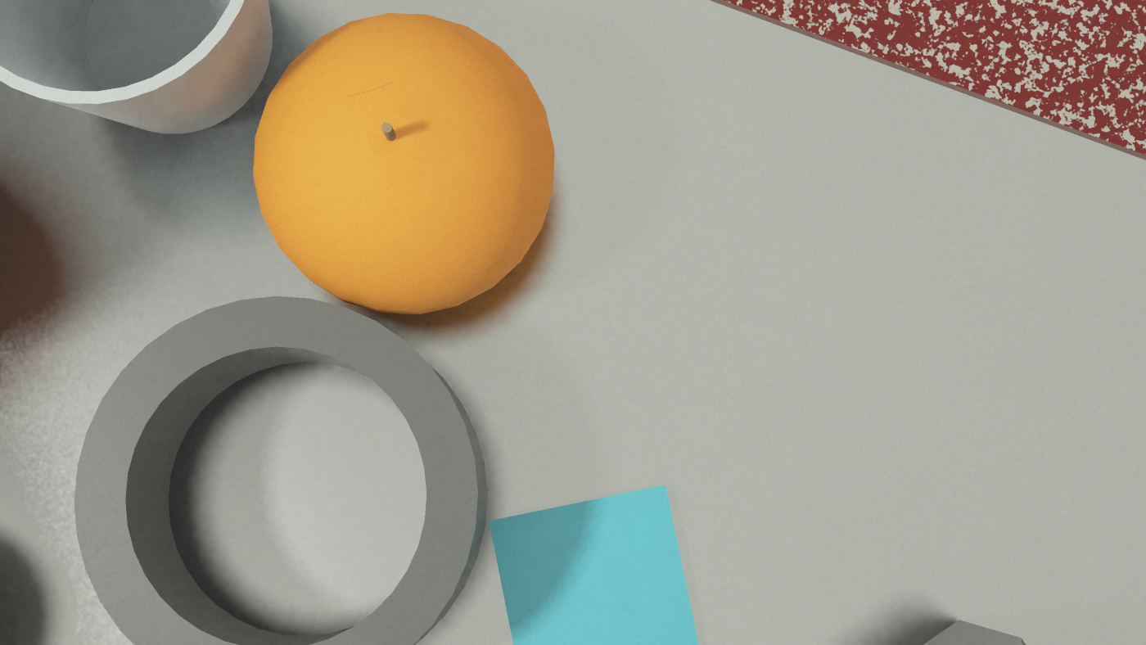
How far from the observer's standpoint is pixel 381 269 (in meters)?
0.452

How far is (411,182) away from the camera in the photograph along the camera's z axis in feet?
1.452

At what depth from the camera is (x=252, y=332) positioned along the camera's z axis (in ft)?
1.517

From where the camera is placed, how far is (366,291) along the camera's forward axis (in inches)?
18.12

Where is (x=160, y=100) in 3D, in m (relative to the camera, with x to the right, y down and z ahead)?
(-0.100, -0.054, 0.443)

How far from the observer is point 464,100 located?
44.8cm

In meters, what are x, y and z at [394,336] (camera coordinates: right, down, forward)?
(-0.045, 0.004, 0.462)

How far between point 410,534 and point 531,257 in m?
0.084

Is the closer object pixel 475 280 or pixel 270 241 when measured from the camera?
pixel 475 280

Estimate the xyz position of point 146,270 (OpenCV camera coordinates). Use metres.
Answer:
(-0.120, -0.015, 0.513)

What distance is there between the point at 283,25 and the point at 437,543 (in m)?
0.161

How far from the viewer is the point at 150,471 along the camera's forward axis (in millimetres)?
482

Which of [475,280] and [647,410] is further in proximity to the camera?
[647,410]

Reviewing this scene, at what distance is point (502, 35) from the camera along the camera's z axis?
519mm

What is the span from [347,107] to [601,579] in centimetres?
14.9

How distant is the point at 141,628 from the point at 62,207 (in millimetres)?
130

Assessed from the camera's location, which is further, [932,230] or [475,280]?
[932,230]

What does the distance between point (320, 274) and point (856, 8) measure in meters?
0.919

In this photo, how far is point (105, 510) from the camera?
0.458 m

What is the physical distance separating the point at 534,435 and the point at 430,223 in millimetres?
87

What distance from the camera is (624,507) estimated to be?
50.2 centimetres
